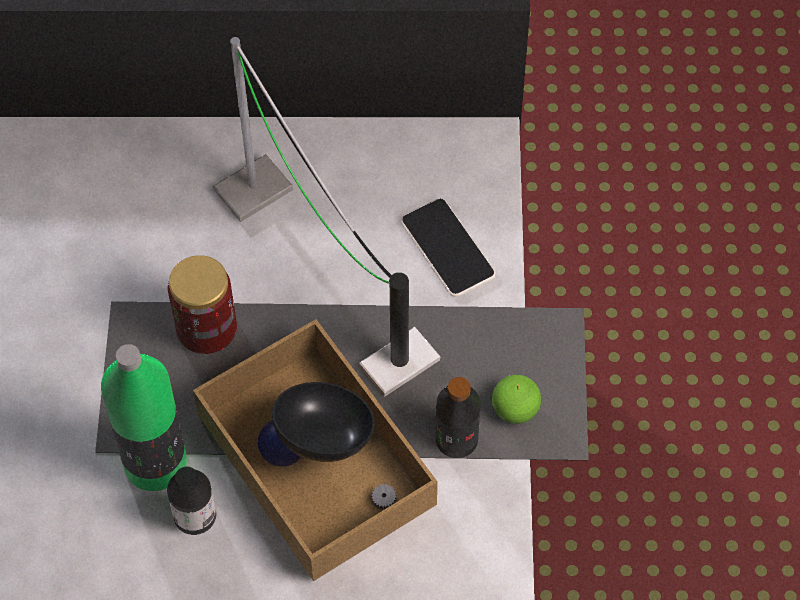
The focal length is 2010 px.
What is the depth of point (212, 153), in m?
3.03
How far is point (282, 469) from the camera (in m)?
2.77
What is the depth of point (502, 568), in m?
2.69
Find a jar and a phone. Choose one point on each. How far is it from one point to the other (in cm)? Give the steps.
Jar: pixel (202, 304), depth ≈ 274.0 cm
Phone: pixel (448, 247), depth ≈ 293.9 cm
Difference in the image plane ≈ 35.0 cm
Depth difference = 293.9 - 274.0 = 19.9 cm
Total distance = √(difference in the image plane² + depth difference²) = √(35.0² + 19.9²) = 40.3 cm
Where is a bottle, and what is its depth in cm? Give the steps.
Location: (143, 418)
Edges: (111, 425), (175, 409)
Size in pixels = √((175 - 111)² + (425 - 409)²) = 66 px
True size ≈ 8.5 cm
Distance = focal length × true size / size in pixels = 2010 × 8.5 / 66 = 258.9 cm
